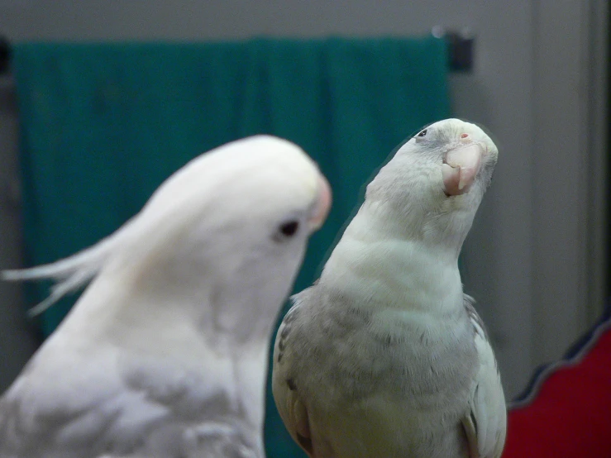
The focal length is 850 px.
[request] Depth to the teal towel @ column 204, row 109, please.
[reply] About 110.2 centimeters.
[request] check: width of the teal towel @ column 204, row 109 < 95 centimeters?
[reply] Yes.
